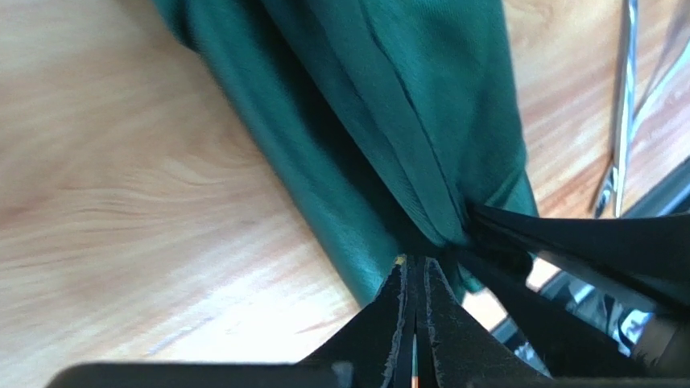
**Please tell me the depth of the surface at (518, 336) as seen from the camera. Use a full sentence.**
The surface at (518, 336) lies at roughly 11.7 inches from the camera.

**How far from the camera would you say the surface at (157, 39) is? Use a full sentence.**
From the lens, the surface at (157, 39) is about 4.8 inches away.

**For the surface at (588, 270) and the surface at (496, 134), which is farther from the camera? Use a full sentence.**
Between the surface at (588, 270) and the surface at (496, 134), the object deeper in the scene is the surface at (496, 134).

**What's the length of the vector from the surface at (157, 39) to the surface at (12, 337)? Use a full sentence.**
The surface at (157, 39) and the surface at (12, 337) are 2.9 inches apart.

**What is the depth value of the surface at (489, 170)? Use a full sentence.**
The scene depth at the surface at (489, 170) is 7.9 inches.

